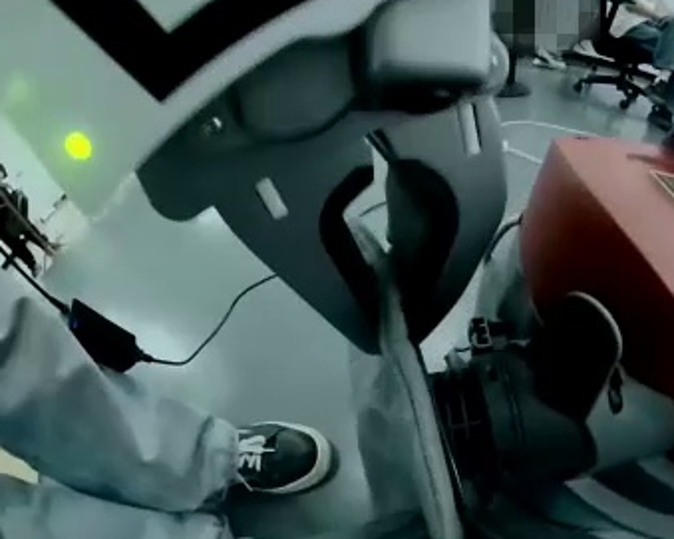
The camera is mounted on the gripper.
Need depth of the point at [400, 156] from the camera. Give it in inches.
3.5 in.
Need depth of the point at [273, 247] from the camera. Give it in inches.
3.9 in.
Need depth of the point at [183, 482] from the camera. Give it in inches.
14.5 in.
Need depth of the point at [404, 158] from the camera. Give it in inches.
3.5 in.
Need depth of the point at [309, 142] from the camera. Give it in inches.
3.3 in.
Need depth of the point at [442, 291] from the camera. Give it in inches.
4.5 in.
